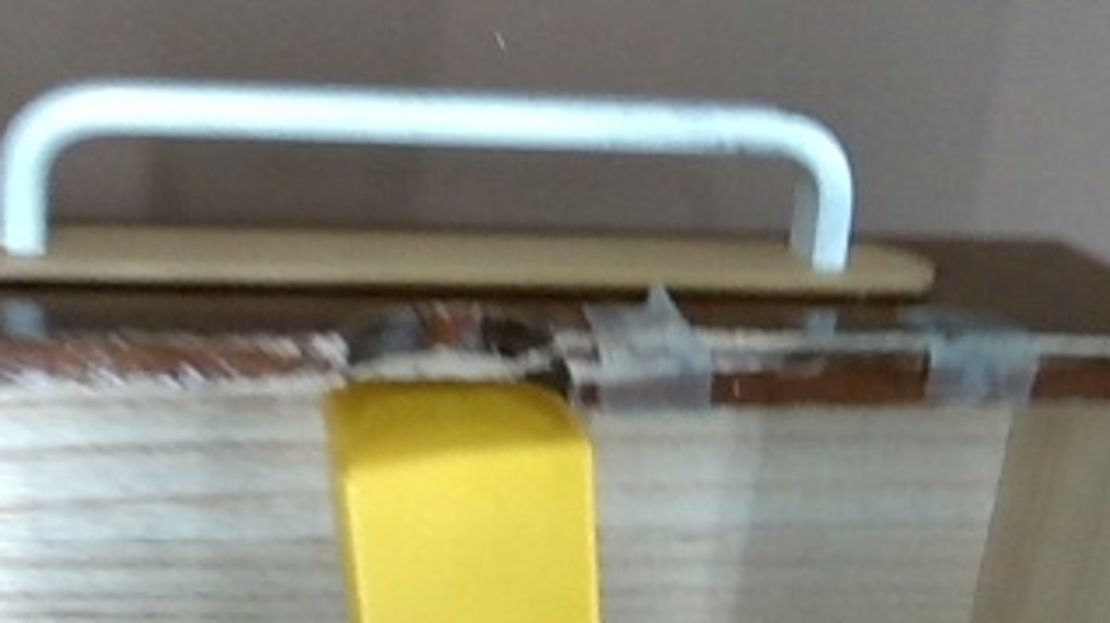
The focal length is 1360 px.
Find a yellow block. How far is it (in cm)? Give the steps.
Position in the image: (463, 481)
Opposite edges: (341, 538), (595, 509)
Size in the image = √((595 − 341)² + (538 − 509)²) = 256 px
Physical size ≈ 4.9 cm
Distance from the camera = focal length × physical size ÷ size in the image = 1360 × 4.9 ÷ 256 = 26.0 cm
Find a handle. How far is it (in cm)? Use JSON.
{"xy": [75, 113], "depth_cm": 24.3}
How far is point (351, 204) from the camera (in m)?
0.407
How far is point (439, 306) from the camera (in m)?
0.245
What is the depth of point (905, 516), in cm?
32.5
